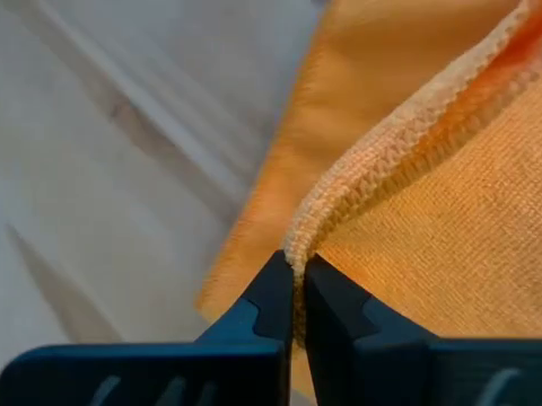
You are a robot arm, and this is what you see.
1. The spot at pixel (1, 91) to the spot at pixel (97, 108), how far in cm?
7.1
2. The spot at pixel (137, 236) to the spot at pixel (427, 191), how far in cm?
13.7
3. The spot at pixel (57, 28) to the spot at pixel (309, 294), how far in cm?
20.8
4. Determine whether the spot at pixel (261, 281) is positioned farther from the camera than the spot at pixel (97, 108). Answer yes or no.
No.
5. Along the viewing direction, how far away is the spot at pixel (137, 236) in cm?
18.5
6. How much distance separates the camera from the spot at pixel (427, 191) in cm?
13.6
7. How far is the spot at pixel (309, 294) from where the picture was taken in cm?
8.5
